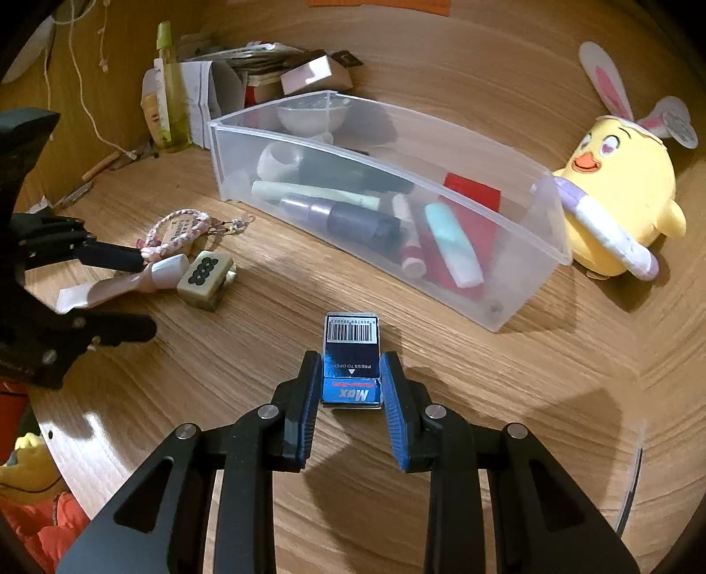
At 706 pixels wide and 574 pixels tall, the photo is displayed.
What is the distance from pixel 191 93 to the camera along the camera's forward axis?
24.9cm

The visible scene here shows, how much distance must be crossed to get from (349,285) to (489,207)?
142 millimetres

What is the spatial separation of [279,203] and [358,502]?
0.642ft

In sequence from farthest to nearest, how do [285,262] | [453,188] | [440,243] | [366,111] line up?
1. [366,111]
2. [453,188]
3. [285,262]
4. [440,243]

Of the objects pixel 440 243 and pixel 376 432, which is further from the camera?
pixel 440 243

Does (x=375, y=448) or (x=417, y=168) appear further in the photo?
(x=417, y=168)

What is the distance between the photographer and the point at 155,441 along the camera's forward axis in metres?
0.097

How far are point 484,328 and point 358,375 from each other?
9.2cm

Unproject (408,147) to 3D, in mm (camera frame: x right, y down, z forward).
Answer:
(64, -154, 253)

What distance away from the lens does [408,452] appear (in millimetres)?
65

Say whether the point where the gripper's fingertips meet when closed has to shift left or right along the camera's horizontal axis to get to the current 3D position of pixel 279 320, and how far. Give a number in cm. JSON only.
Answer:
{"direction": "left", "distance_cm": 4.0}

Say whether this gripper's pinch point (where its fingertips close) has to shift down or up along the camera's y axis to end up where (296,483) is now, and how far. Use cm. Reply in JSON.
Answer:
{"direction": "down", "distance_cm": 4.7}

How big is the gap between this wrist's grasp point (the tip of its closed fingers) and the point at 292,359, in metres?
0.031

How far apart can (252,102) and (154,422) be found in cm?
37.3

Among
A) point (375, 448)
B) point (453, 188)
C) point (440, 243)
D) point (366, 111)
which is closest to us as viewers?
point (375, 448)

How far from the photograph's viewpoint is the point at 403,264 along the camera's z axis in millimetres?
165

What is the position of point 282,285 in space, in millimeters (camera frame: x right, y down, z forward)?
(-41, -5, 168)

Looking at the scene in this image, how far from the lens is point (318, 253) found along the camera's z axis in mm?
189

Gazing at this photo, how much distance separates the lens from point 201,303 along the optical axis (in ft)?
0.473

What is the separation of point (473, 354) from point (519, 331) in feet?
0.150

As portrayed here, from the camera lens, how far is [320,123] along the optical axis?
274mm

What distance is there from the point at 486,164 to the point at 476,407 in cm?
21.9

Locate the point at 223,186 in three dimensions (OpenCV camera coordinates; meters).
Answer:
(-0.111, -0.096, 0.213)

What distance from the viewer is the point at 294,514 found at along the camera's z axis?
3.45 inches

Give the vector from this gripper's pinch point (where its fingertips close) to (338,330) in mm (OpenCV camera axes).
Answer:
(-6, -18, 6)

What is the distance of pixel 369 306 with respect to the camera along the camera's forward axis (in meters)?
0.163
